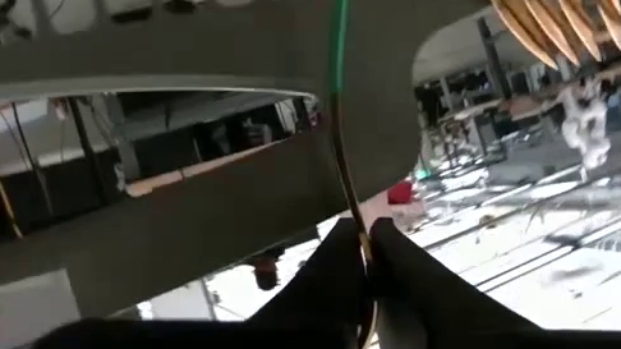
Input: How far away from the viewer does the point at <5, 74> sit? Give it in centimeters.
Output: 8.0
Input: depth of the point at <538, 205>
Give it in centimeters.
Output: 428.5
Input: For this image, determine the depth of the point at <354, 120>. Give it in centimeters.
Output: 9.9
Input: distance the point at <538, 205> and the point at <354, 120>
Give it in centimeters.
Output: 482.8
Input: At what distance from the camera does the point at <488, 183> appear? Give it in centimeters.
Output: 468.2
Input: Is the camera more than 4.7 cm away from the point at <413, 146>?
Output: yes
